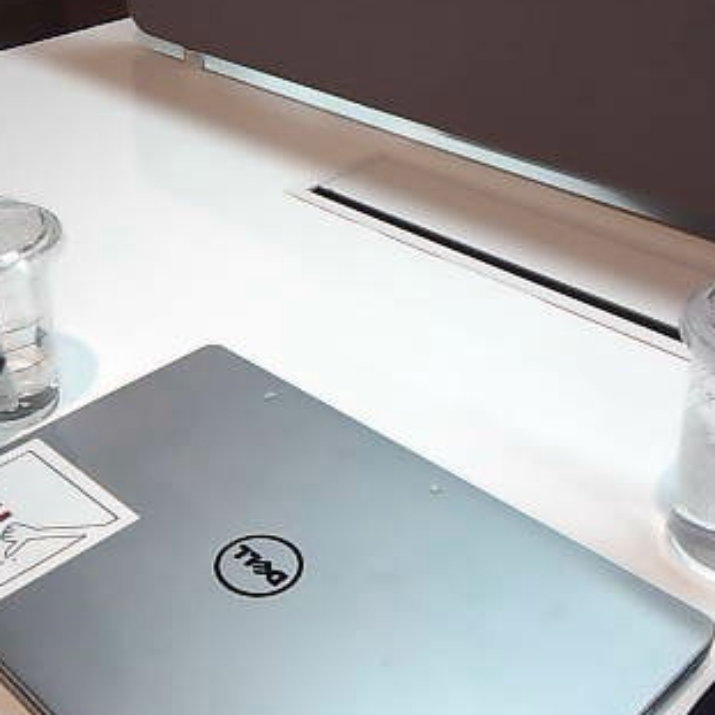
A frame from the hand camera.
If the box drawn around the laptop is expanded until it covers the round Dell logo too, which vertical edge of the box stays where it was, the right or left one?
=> right
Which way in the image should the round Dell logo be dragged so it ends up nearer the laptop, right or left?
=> right
